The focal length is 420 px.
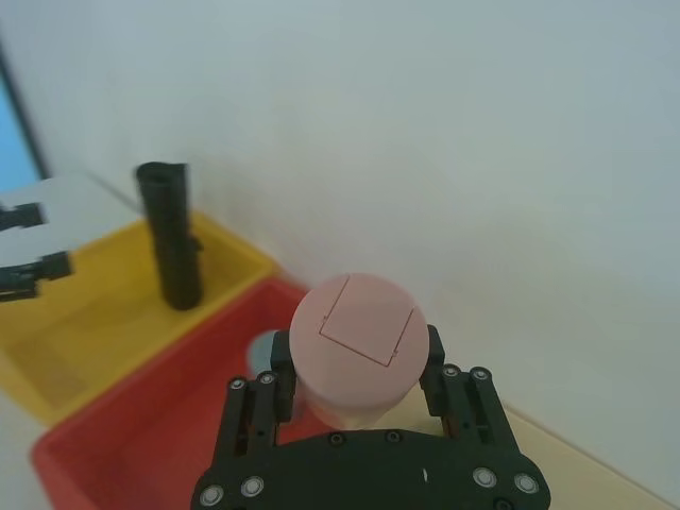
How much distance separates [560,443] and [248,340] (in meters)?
0.293

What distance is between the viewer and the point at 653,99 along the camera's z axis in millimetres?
186

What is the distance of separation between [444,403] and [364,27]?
0.765 feet

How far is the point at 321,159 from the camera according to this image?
0.346m

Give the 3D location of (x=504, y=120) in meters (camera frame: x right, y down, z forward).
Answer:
(0.092, -0.077, 0.237)

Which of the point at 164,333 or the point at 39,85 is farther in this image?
the point at 39,85

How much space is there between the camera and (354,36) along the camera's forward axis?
0.897 ft

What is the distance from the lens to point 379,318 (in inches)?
5.99

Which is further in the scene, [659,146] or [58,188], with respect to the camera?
[58,188]

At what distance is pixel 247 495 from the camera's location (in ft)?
0.321

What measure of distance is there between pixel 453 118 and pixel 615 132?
89mm

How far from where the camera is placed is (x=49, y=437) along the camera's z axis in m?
0.286

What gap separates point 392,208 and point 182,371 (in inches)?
9.11

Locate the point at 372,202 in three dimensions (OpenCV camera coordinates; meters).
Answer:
(0.024, -0.042, 0.335)

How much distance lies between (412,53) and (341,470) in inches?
9.30

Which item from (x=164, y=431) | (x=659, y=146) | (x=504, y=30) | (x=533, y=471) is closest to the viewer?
(x=533, y=471)

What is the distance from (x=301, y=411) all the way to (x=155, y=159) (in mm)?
357

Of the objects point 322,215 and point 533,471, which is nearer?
point 533,471

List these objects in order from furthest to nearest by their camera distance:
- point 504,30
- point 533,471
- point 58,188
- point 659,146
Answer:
1. point 58,188
2. point 504,30
3. point 659,146
4. point 533,471

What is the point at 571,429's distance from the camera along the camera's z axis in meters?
0.310

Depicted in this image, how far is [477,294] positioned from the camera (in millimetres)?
312

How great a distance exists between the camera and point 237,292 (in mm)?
410

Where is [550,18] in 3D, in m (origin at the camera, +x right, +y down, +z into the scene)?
(0.099, -0.113, 0.197)
